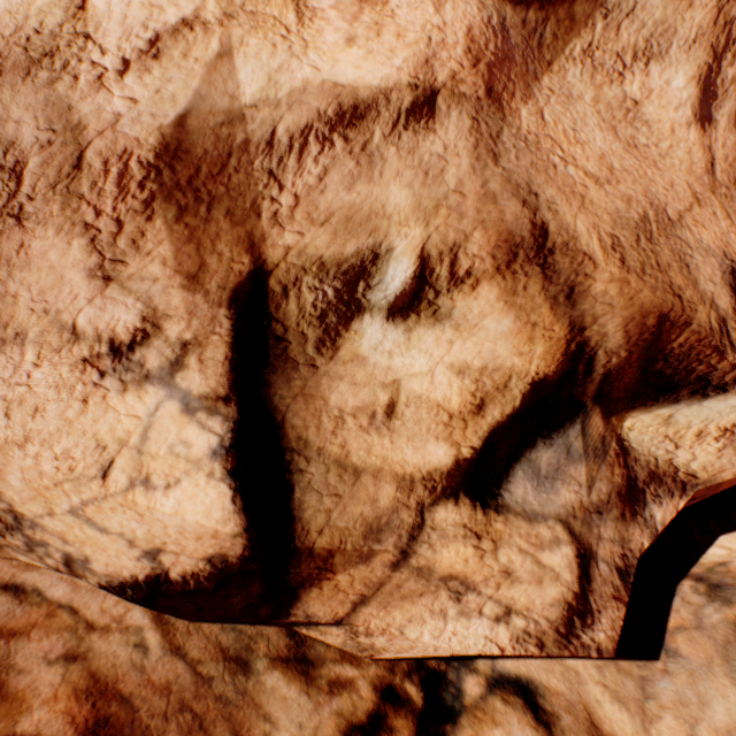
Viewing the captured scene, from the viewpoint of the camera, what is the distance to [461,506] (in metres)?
2.46

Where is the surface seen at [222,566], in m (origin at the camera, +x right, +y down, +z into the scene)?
(-0.88, 1.20, 2.23)

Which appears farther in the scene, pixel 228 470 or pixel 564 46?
pixel 564 46

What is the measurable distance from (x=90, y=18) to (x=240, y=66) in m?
0.79

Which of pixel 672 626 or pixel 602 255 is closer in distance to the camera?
pixel 602 255

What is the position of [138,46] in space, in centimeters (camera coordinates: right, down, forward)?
(-122, -171, 196)

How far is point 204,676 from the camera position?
2.36 meters

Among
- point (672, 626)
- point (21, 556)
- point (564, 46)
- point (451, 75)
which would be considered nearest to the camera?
point (451, 75)

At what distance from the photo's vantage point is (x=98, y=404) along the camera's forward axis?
1.98m

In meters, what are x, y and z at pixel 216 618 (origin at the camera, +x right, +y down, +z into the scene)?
(-1.04, 1.72, 2.54)

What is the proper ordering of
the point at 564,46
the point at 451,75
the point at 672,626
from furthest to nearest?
the point at 672,626 → the point at 564,46 → the point at 451,75

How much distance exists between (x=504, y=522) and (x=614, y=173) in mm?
2599

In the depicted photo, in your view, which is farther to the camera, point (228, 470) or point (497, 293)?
point (497, 293)

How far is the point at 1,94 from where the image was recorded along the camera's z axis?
183 centimetres

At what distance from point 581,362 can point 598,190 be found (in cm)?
117

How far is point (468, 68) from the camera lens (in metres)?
2.32

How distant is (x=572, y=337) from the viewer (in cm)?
251

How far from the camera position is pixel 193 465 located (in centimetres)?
206

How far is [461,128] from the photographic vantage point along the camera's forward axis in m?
2.16

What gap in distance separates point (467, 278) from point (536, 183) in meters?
0.73

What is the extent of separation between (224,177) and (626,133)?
319 centimetres

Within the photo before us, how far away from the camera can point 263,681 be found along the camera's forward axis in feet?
8.14

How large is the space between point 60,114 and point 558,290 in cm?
296
